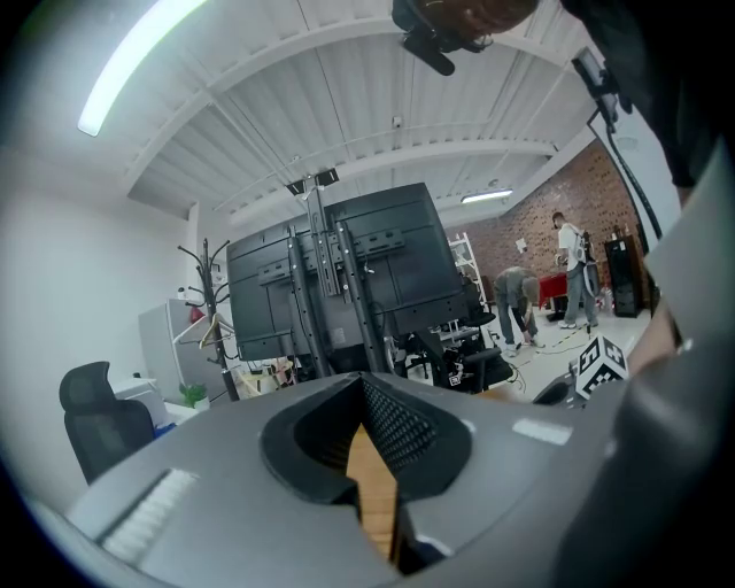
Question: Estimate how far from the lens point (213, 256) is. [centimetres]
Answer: Estimated at 79.2 centimeters.

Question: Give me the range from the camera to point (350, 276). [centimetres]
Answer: The camera is 60.8 centimeters from point (350, 276).

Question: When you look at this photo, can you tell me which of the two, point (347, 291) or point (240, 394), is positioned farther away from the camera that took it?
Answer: Point (240, 394) is the more distant one.

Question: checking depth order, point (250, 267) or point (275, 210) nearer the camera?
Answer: Point (250, 267) is closer.

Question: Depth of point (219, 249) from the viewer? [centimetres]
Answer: I'd estimate 79.6 centimeters.

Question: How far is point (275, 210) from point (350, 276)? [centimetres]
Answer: Roughly 236.4 centimeters in a straight line.

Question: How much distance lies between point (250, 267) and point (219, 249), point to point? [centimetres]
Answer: Approximately 24.7 centimeters.

